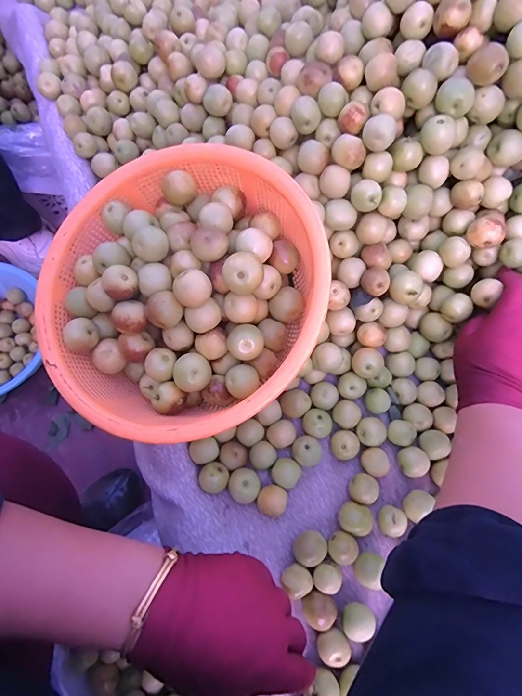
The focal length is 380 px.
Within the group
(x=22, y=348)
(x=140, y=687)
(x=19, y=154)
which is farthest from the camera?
(x=22, y=348)

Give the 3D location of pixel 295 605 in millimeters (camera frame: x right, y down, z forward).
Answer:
(32, 243, 360)

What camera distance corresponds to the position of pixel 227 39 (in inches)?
18.20

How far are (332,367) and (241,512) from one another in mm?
176

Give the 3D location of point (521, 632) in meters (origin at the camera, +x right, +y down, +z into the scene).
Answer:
(0.128, 0.140, 0.187)

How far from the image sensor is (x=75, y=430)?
74.2 cm

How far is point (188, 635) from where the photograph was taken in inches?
9.17

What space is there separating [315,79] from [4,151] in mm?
559

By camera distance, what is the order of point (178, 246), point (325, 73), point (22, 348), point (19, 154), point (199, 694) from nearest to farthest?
point (199, 694)
point (178, 246)
point (325, 73)
point (19, 154)
point (22, 348)

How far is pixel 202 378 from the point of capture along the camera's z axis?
1.124 feet

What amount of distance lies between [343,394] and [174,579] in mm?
241

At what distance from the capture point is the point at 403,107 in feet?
1.195

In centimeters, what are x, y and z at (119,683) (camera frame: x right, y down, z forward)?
(-17.8, 42.1, 47.9)

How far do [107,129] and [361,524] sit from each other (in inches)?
22.16

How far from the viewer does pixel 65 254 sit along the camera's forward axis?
372 mm

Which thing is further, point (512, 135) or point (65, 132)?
point (65, 132)

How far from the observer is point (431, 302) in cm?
42.1

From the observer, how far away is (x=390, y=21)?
37.6cm

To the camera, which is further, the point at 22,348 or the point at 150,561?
the point at 22,348

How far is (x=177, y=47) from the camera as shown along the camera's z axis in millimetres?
479

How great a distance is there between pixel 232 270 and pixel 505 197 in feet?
0.937

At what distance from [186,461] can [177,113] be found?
41.5 centimetres

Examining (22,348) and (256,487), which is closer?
(256,487)
